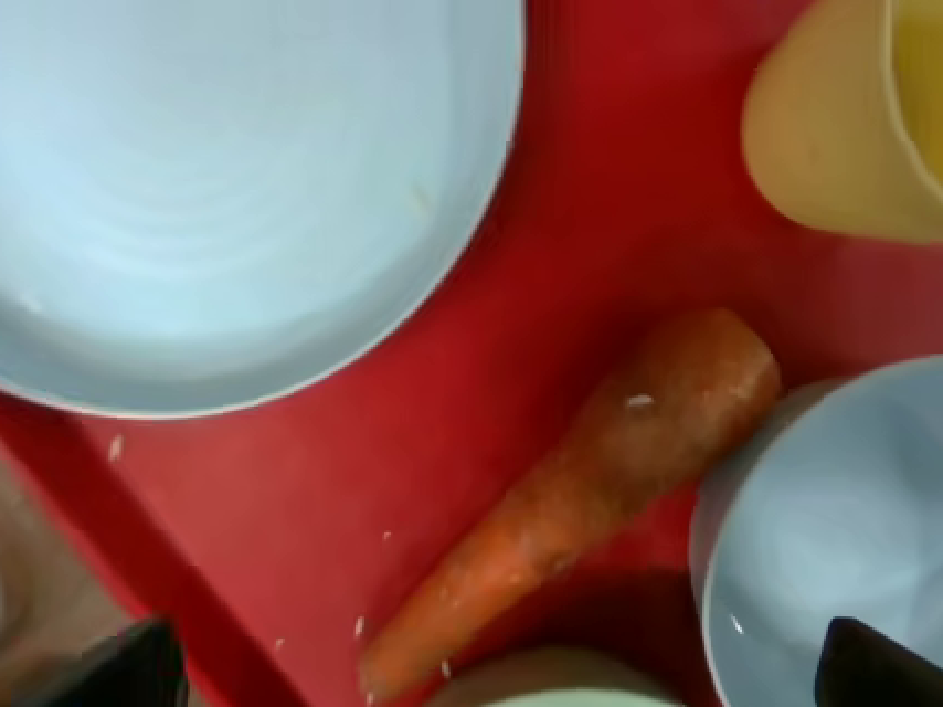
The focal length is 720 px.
The red tray at (562, 266) vs the pale blue bowl at (926, 555), closer to tool tip? Answer: Closer one's the red tray.
Estimate how much forward motion is left before the fingertips draw even with the carrot at (577, 491). Answer: Close to 80 mm.
Is the carrot at (577, 491) further left than the gripper is? Return a boolean. Answer: false
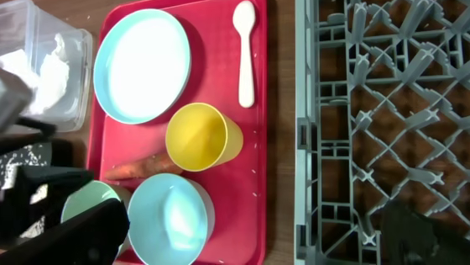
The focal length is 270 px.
Estimate how much forward motion is left before the fingertips draw even with the rack at (305, 63). Answer: Close to 182 mm.
Is the rack at (305, 63) further left than the gripper is? Return a boolean. Answer: false
